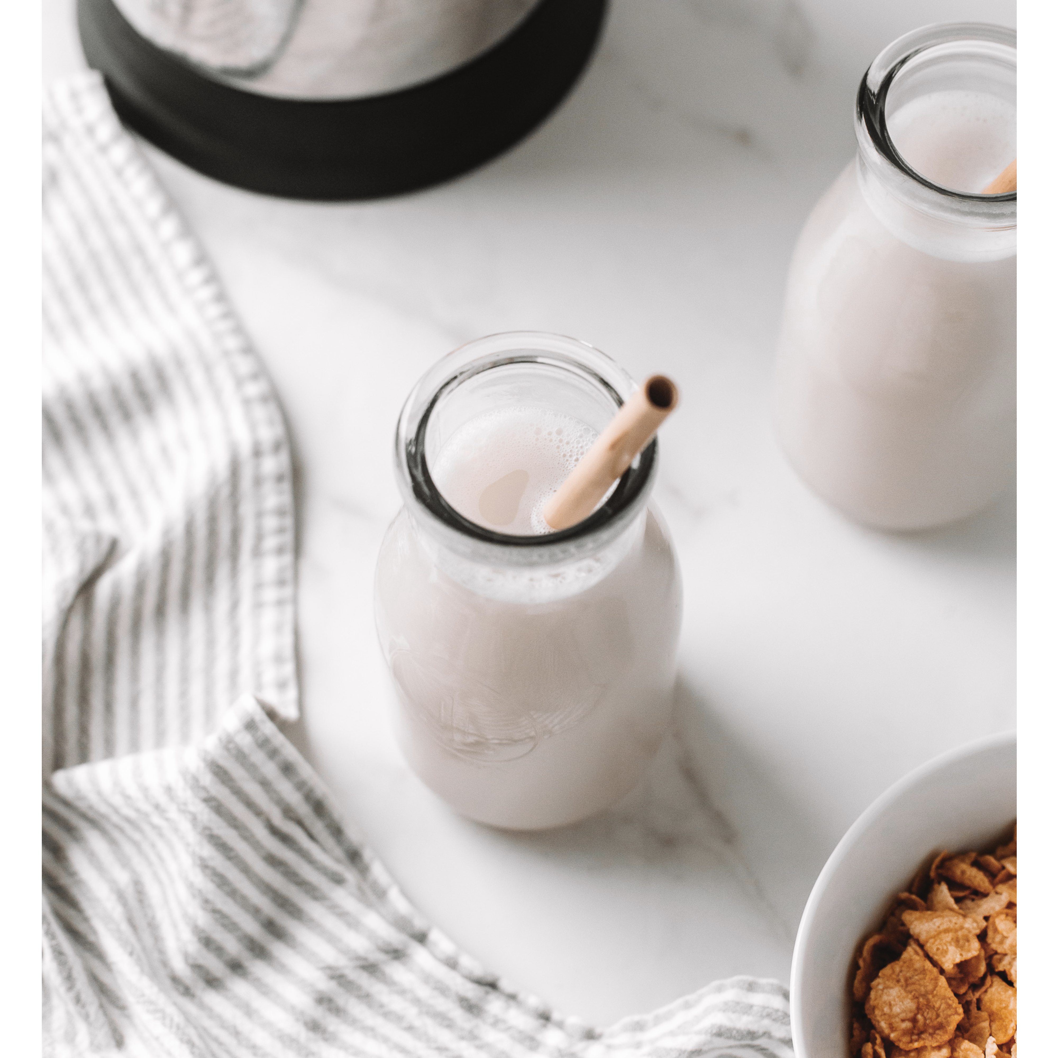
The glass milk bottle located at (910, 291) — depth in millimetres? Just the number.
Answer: 438
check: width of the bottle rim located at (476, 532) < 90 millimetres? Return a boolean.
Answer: True
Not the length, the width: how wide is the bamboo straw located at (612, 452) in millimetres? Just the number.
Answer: 8
